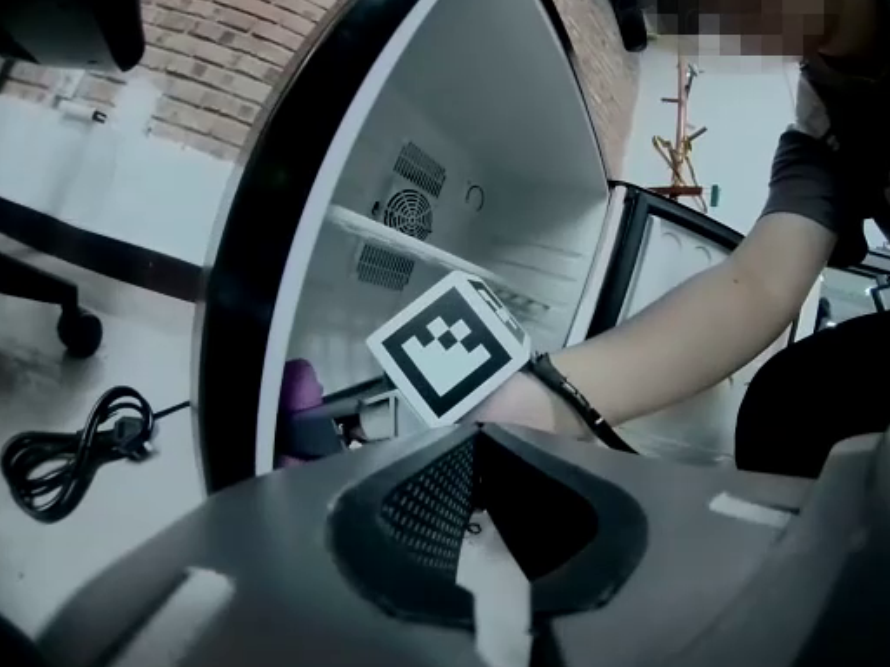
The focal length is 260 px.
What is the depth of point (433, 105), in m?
0.278
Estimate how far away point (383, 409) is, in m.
0.143
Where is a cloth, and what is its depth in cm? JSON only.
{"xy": [299, 389], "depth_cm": 18.5}
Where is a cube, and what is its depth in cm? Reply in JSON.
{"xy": [452, 351], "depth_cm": 13.7}
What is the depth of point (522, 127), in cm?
28.0
